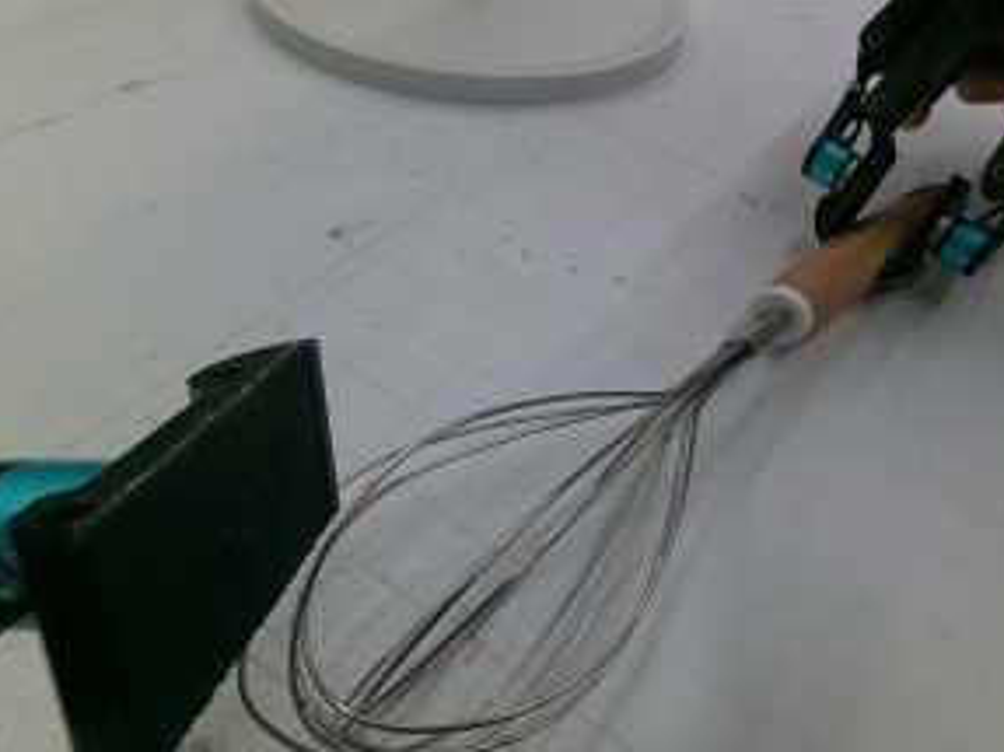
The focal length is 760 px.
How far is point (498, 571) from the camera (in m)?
0.16
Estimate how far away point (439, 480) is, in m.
0.18
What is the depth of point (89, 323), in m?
0.20
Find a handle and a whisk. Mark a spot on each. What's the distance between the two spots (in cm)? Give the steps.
Handle: pixel (816, 288), depth ≈ 21.4 cm
Whisk: pixel (491, 645), depth ≈ 15.2 cm
Difference in the image plane ≈ 11.1 cm
Depth difference = 21.4 - 15.2 = 6.2 cm
Total distance = √(difference in the image plane² + depth difference²) = √(11.1² + 6.2²) = 12.7 cm
